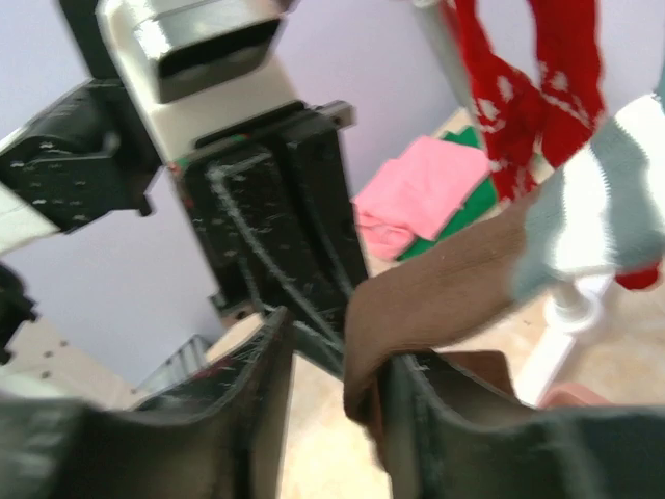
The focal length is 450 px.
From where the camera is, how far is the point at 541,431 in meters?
0.046

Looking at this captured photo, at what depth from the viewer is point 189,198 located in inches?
6.37

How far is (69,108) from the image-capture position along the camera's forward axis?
24.3cm

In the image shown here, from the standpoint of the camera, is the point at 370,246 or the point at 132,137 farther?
the point at 370,246

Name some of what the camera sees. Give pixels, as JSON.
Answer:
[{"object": "grey-and-white striped sock", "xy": [623, 203]}, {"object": "brown sock", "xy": [436, 296]}]

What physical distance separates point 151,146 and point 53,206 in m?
0.068

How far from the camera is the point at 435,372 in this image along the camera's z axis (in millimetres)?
95

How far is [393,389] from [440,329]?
0.020 m

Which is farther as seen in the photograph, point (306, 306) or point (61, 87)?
point (61, 87)

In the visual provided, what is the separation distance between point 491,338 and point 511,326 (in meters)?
0.026

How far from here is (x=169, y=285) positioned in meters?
0.830

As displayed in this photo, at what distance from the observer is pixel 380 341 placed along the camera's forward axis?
0.121 meters

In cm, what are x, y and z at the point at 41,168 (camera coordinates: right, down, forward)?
(-15.6, -4.3, 24.4)

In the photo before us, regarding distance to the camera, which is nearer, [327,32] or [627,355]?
[627,355]

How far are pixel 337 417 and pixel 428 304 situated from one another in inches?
19.66

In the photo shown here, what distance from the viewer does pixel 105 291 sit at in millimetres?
786

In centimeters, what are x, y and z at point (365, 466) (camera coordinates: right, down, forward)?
(3.8, 24.7, 50.8)

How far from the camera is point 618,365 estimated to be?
42.2cm
